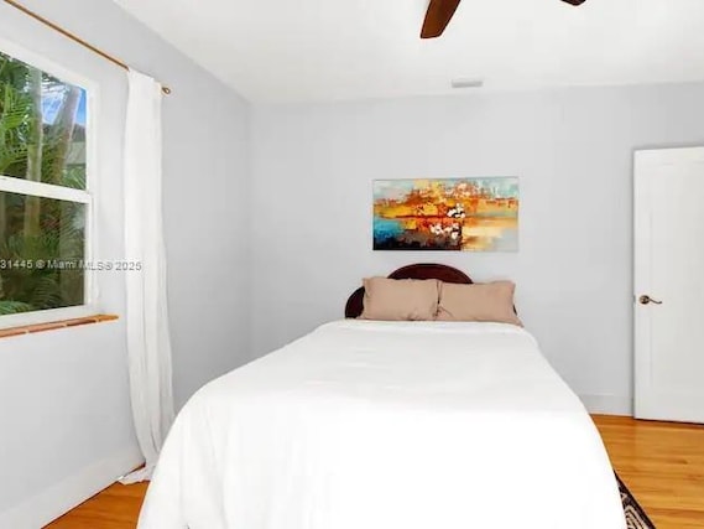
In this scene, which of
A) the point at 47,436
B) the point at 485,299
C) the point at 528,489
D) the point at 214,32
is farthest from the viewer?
the point at 485,299

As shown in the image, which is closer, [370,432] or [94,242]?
[370,432]

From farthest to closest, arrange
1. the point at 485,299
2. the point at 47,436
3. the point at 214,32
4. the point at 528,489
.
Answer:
the point at 485,299, the point at 214,32, the point at 47,436, the point at 528,489

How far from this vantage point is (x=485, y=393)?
75.4 inches

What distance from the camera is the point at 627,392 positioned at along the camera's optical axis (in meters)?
4.02

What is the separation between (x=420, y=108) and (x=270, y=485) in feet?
11.1

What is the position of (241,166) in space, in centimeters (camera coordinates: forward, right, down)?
(450, -94, -83)

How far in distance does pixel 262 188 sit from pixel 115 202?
1.88m

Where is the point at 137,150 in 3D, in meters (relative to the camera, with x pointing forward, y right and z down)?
(2.92, -1.18, -0.63)

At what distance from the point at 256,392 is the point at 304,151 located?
3.01m

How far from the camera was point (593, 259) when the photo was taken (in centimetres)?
408

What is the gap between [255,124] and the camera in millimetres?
4674

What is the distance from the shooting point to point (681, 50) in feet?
10.9

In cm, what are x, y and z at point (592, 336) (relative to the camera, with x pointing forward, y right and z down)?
(408, 189, 57)

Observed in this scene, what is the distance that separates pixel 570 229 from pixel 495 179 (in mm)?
717

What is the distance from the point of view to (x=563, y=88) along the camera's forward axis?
4.11 m

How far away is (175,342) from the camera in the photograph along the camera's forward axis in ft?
11.6

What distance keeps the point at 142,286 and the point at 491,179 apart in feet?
9.02

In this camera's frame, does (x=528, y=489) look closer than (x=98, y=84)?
Yes

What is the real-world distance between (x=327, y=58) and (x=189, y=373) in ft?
7.83

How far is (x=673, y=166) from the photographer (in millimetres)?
3807

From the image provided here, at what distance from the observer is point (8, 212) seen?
2.36 metres
